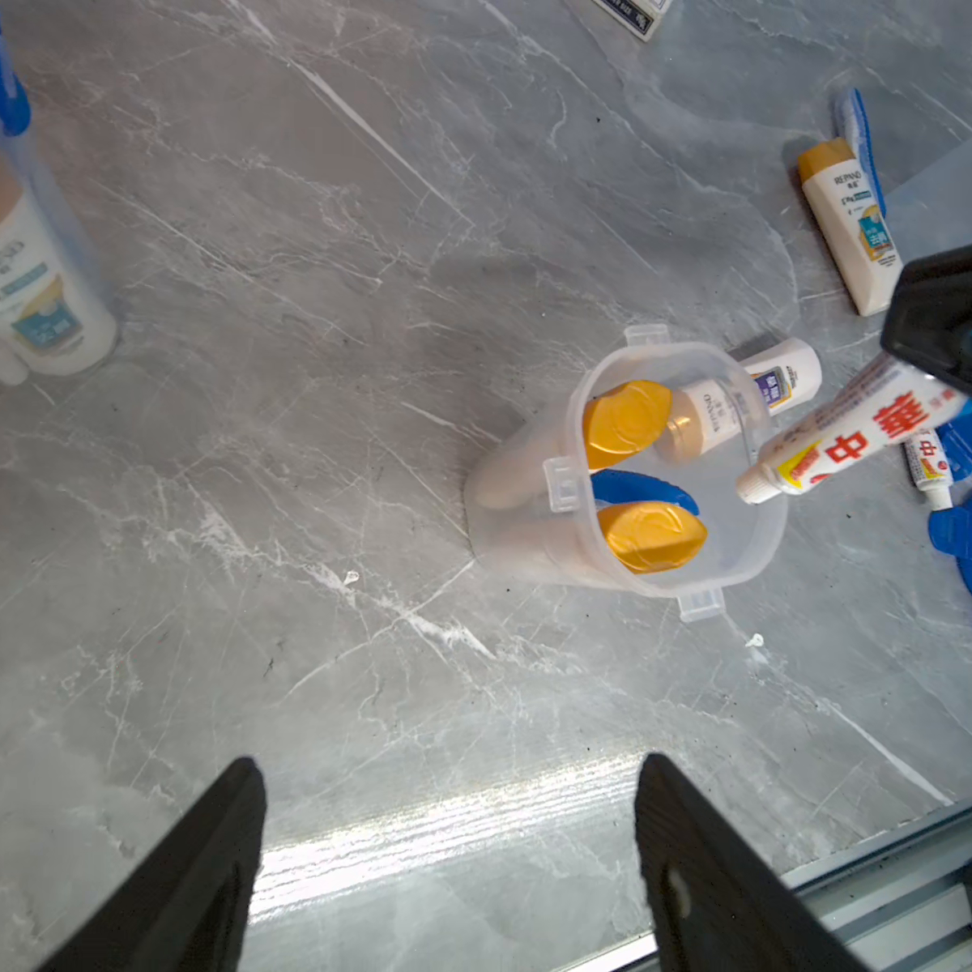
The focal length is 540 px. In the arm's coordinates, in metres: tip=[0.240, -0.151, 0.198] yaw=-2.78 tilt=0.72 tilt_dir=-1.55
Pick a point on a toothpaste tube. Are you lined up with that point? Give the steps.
Toothpaste tube: at (846, 438)
Where the gripper would land, going straight down: (348, 664)
Error right in the image ≈ 0.127 m
Error up in the image ≈ 0.073 m
Image right, in the arm's axes = (cos(yaw), sin(yaw)) = (cos(-2.78), sin(-2.78)) = (-0.935, -0.354)
Image up, in the arm's axes = (-sin(yaw), cos(yaw)) = (0.354, -0.935)
Move = error right × image right + error up × image up = 0.127 × (-0.935, -0.354) + 0.073 × (0.354, -0.935) = (-0.093, -0.113) m
Goal = tip + move = (0.240, -0.151) + (-0.093, -0.113) = (0.147, -0.264) m
Length of the move = √((-0.093)² + (-0.113)²) = 0.146 m
Lined up (within 0.02 m)? 0.146 ≥ 0.02, so no
